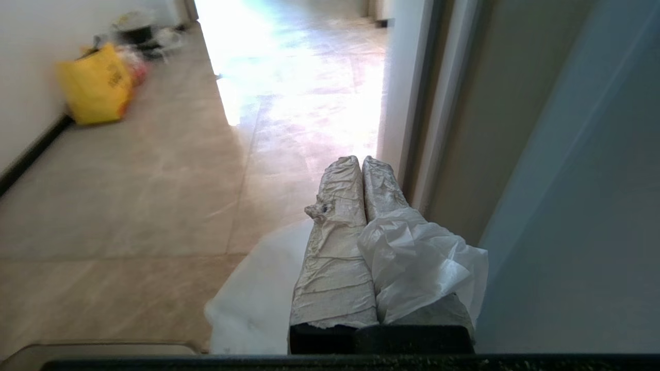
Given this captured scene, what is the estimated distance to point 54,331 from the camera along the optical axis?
29.45 inches

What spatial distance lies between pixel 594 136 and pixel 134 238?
1.027 metres

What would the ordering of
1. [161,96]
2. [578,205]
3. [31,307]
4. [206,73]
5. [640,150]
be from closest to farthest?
[640,150], [578,205], [31,307], [161,96], [206,73]

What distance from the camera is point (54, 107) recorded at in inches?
51.07

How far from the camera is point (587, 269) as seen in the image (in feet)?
1.112

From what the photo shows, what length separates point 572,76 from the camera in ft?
0.966

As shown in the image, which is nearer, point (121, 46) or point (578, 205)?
point (578, 205)

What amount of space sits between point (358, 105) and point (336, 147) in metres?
0.299

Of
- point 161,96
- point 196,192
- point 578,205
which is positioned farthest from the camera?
point 161,96

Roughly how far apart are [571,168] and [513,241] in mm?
146

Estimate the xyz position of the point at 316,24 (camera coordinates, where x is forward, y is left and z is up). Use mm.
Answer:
(2092, 83, 1025)

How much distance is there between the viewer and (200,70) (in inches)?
65.82

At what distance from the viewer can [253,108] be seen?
1.402 m

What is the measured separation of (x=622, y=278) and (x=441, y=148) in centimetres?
19.9

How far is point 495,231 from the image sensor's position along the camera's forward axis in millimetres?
441

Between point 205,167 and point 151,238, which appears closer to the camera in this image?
point 151,238

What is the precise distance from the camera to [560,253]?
376 millimetres

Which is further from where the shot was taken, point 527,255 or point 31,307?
point 31,307

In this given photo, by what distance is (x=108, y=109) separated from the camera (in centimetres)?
129.9

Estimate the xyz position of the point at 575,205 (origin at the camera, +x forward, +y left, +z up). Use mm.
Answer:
(350, -261, -19)

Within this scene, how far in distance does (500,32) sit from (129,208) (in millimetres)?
1075

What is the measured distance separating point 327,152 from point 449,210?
0.818m

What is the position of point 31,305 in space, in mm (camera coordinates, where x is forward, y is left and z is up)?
(795, 711, -281)
